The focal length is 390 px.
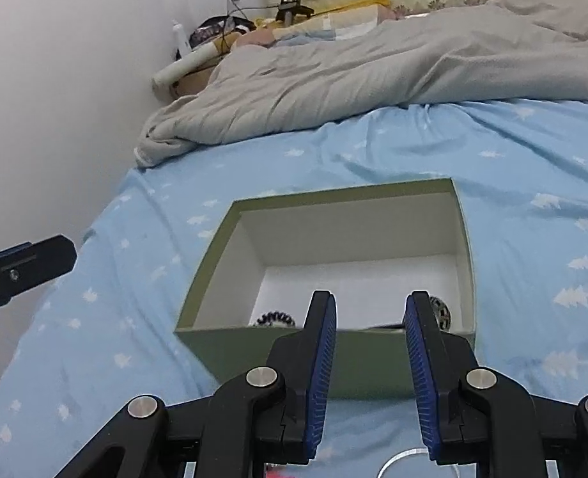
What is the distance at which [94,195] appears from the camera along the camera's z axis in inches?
49.73

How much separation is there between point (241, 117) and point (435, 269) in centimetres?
56.0

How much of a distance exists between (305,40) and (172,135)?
2.449 ft

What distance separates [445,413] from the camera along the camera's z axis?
71mm

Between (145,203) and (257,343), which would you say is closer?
(257,343)

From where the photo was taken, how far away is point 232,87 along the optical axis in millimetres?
903

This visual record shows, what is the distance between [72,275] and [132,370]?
301mm

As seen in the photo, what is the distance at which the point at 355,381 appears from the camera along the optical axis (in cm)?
30.3

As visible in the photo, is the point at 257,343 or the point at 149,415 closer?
the point at 149,415

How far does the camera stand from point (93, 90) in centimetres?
122.0

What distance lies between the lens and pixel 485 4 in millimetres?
1044

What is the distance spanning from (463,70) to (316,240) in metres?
0.463

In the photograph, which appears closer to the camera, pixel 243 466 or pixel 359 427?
pixel 243 466

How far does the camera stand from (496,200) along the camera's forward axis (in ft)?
1.470

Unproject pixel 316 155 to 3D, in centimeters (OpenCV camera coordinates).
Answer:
(3.8, -14.7, 67.9)

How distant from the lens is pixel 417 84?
0.690 m

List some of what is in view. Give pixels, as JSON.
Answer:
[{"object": "open green box", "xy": [266, 347]}]

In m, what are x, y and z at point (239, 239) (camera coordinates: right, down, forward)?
(-0.061, 0.001, 0.438)
